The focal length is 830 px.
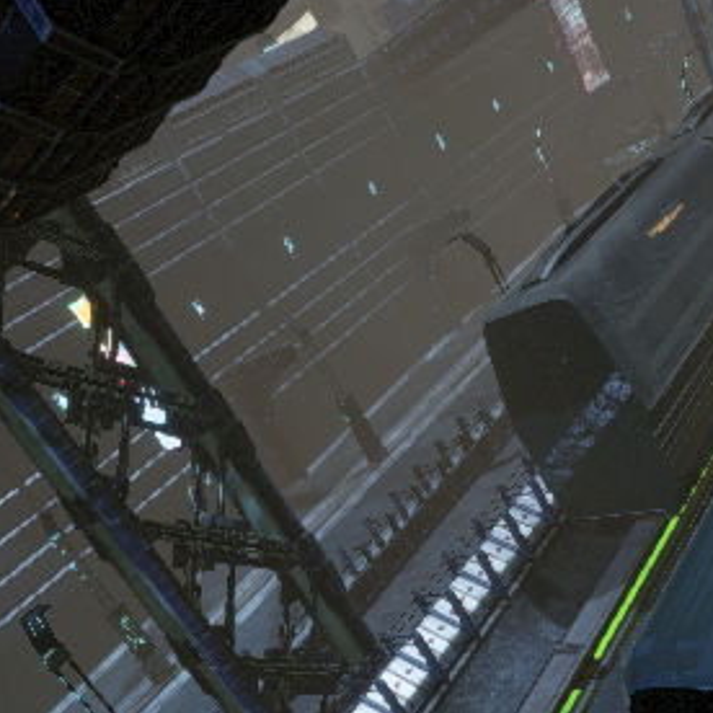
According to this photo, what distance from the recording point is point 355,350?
35486 millimetres

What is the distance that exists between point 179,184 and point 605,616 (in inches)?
900

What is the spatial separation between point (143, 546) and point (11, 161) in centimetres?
561

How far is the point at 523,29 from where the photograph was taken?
50.1 meters

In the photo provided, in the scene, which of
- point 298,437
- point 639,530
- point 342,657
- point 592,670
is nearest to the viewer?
point 592,670

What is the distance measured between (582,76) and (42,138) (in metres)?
49.2

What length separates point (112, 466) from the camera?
26638mm

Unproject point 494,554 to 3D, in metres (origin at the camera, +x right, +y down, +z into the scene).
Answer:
(2.88, 4.22, 16.86)

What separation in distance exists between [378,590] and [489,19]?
27227 millimetres

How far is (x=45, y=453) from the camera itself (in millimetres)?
12486

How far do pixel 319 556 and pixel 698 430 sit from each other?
7994mm

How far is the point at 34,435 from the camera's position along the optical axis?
12.1 m

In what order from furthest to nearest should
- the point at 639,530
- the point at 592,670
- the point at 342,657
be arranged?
the point at 639,530 → the point at 342,657 → the point at 592,670

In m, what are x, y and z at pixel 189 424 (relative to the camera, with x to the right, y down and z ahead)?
(-2.92, 1.31, 14.38)

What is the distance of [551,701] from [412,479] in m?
12.2

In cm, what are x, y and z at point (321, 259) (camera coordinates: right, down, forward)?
(-151, -358, 3602)

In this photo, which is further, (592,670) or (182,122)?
(182,122)

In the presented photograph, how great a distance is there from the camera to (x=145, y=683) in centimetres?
2135

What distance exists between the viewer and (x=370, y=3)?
2910 inches

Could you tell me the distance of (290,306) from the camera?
33.6 meters

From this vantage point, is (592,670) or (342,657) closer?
(592,670)

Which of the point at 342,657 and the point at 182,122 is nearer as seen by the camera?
the point at 342,657

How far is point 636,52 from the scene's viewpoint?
59.1 metres
